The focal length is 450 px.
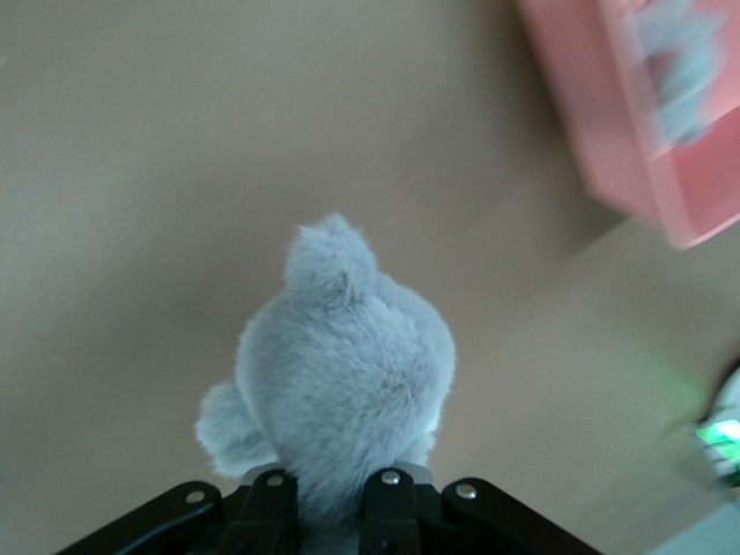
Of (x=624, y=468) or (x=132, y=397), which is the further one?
(x=624, y=468)

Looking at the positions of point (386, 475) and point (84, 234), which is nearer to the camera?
point (386, 475)

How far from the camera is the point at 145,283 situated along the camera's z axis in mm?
335

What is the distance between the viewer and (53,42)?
26.5cm

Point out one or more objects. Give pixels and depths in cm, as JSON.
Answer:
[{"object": "grey plush toy", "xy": [341, 369], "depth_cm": 11.8}]

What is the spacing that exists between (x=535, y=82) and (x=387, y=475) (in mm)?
310

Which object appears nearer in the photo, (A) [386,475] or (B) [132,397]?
(A) [386,475]

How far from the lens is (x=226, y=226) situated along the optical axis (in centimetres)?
32.9

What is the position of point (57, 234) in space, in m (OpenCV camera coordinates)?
(-0.219, -0.031, 0.309)

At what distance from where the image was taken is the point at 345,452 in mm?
111

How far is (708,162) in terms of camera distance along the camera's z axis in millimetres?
342

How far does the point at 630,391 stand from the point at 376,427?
473 mm

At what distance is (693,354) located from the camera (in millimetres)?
480

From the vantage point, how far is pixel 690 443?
1.783 feet

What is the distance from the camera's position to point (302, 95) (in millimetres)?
303

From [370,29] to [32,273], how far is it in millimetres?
291

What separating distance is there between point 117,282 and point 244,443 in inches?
10.17

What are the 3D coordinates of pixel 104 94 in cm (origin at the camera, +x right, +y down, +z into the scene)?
(-17.0, -11.7, 28.1)
